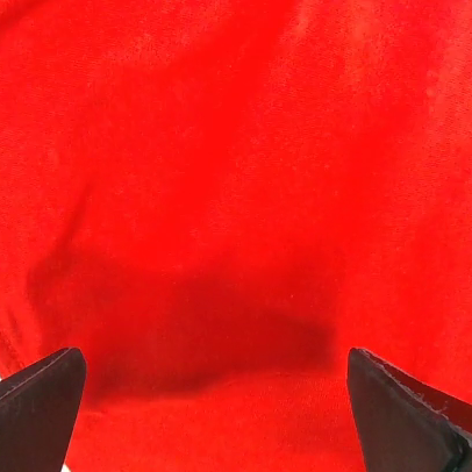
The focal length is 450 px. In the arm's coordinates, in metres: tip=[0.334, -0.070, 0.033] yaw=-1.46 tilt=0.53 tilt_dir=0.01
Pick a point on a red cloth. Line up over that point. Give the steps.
Red cloth: pixel (220, 194)
Going straight down, the gripper lands at: (212, 331)
Error right in the image ≈ 0.004 m
Error up in the image ≈ 0.051 m
Image right, in the arm's axes = (cos(yaw), sin(yaw)) = (cos(-1.46), sin(-1.46)) = (0.111, -0.994)
Image up, in the arm's axes = (-sin(yaw), cos(yaw)) = (0.994, 0.111)
Move = error right × image right + error up × image up = 0.004 × (0.111, -0.994) + 0.051 × (0.994, 0.111) = (0.051, 0.002) m
New position = tip + move = (0.334, -0.070) + (0.051, 0.002) = (0.385, -0.068) m
Length of the move = √(0.051² + 0.002²) = 0.051 m
Lined up before the move (within 0.02 m)? 0.051 ≥ 0.02, so no
